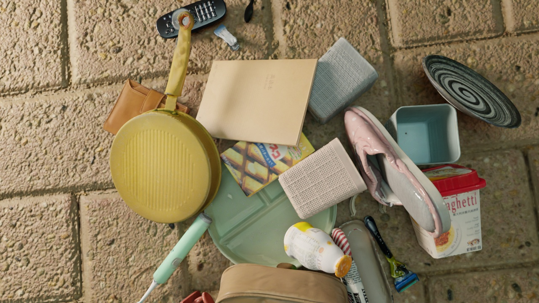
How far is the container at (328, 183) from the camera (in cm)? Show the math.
Endpoints: (288, 198), (353, 162)
Actual span ≈ 11.8 cm
Apparent span = √((353 - 288)² + (198 - 162)²) = 74 px
Focal length ≈ 390 px
Distance from the camera = focal length · actual span / apparent span = 390 · 11.8 / 74 = 62.2 cm
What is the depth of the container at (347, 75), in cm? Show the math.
Endpoints: (308, 110), (363, 56)
Actual span ≈ 13.0 cm
Apparent span = √((363 - 308)² + (110 - 56)²) = 77 px
Distance from the camera = focal length · actual span / apparent span = 390 · 13.0 / 77 = 65.8 cm
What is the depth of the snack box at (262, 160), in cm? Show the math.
Endpoints: (235, 180), (304, 133)
Actual span ≈ 14.1 cm
Apparent span = √((304 - 235)² + (180 - 133)²) = 83 px
Distance from the camera = focal length · actual span / apparent span = 390 · 14.1 / 83 = 66.3 cm
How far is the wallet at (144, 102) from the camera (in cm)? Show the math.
Endpoints: (126, 80), (188, 113)
Actual span ≈ 12.9 cm
Apparent span = √((188 - 126)² + (113 - 80)²) = 70 px
Distance from the camera = focal length · actual span / apparent span = 390 · 12.9 / 70 = 71.9 cm
